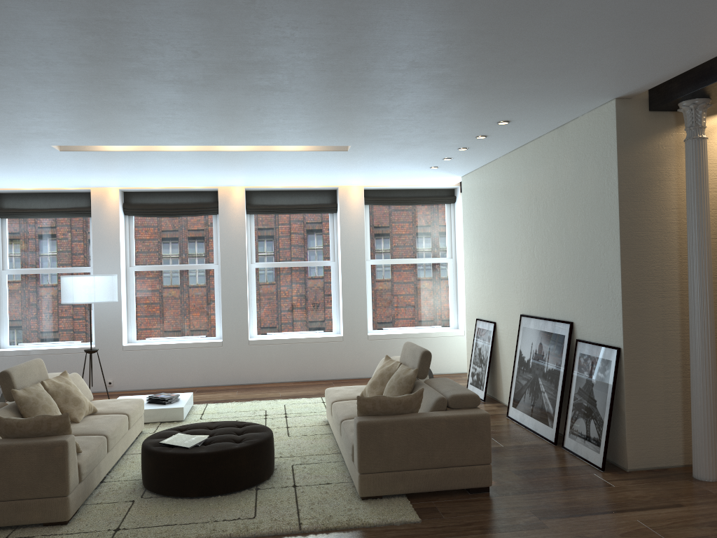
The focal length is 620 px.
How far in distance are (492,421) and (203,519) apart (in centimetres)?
358

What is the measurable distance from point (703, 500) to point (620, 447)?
0.81 m

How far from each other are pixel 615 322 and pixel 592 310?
1.25 feet

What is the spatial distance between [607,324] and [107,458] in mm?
4311

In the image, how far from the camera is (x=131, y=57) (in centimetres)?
376

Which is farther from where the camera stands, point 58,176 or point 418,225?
point 418,225

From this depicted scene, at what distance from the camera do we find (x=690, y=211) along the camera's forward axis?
476cm

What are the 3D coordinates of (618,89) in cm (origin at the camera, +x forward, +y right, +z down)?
(475, 199, -137)

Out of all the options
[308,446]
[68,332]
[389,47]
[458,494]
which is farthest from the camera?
[68,332]

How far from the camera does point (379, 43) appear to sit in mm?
3660

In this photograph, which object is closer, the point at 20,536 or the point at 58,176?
the point at 20,536

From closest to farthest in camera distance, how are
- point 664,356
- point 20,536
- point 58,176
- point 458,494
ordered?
point 20,536 < point 458,494 < point 664,356 < point 58,176

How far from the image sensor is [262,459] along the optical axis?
16.0 feet

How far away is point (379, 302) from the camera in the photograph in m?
10.1

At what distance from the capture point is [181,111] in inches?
197

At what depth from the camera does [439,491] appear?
4647mm

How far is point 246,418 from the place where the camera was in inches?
280

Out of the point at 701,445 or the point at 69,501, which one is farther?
the point at 701,445

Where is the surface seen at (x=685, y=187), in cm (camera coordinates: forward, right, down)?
(507, 267, -67)

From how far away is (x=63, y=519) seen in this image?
13.6 feet

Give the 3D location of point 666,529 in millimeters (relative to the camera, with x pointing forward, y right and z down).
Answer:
(3866, 1916, 1620)

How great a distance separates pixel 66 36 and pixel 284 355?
668 cm

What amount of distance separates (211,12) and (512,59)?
1.94m
